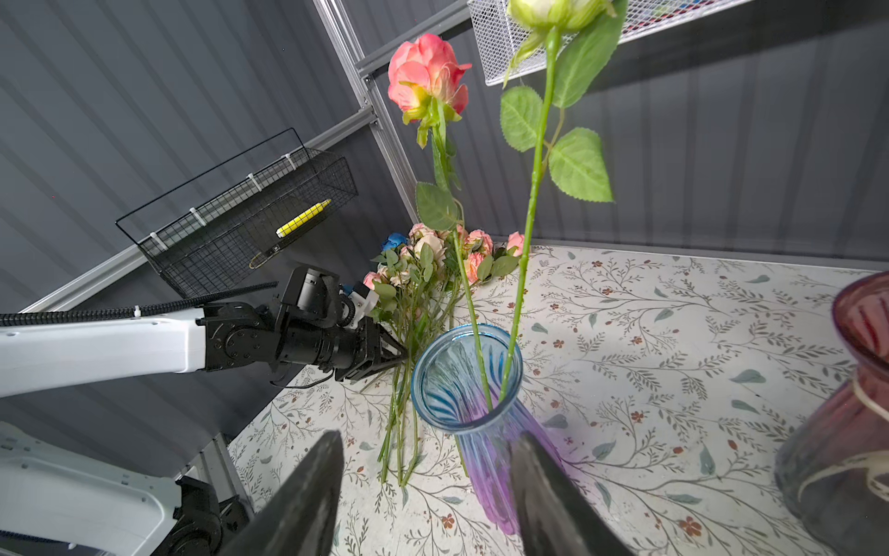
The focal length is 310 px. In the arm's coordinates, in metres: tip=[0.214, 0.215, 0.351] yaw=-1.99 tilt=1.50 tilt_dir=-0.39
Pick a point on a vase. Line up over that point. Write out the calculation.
Vase: at (446, 388)
Going straight down, the gripper lands: below the picture
Offset right in the picture ≈ -0.038 m
Offset up in the picture ≈ 0.144 m
Picture right, in the arm's axes = (cos(yaw), sin(yaw)) = (cos(-1.99), sin(-1.99)) = (-0.407, -0.913)
Picture up, in the arm's axes = (-sin(yaw), cos(yaw)) = (0.913, -0.407)
Move = offset right * picture right + offset up * picture up = -0.038 * (-0.407, -0.913) + 0.144 * (0.913, -0.407) = (0.147, -0.024) m
New position = tip + move = (0.214, 0.215) + (0.147, -0.024) = (0.361, 0.191) m
Distance to move = sqrt(0.147^2 + (-0.024)^2) = 0.149 m
Lined up to begin with (within 0.02 m)? 0.149 >= 0.02, so no
